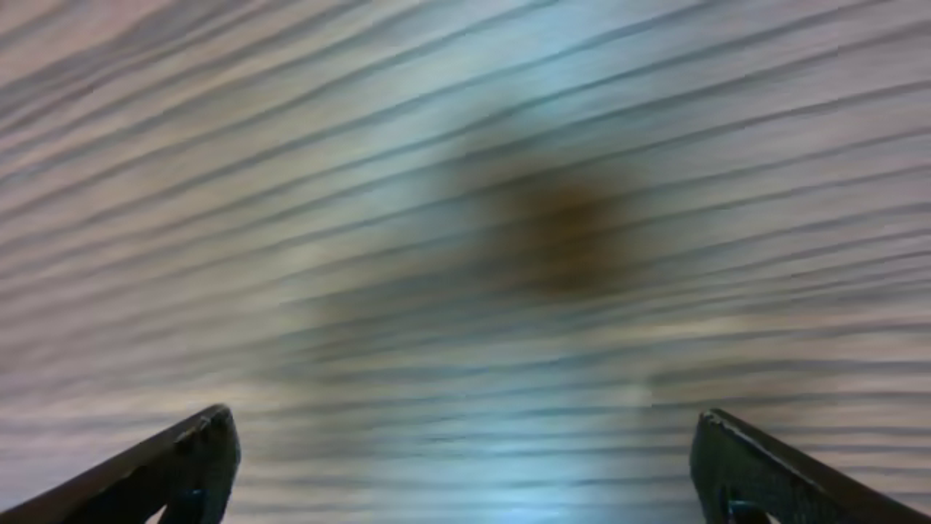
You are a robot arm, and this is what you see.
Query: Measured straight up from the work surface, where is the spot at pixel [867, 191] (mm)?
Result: Its height is 0 mm.
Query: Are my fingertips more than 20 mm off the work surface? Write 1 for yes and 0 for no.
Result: 1
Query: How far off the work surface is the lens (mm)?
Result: The camera is at 120 mm.
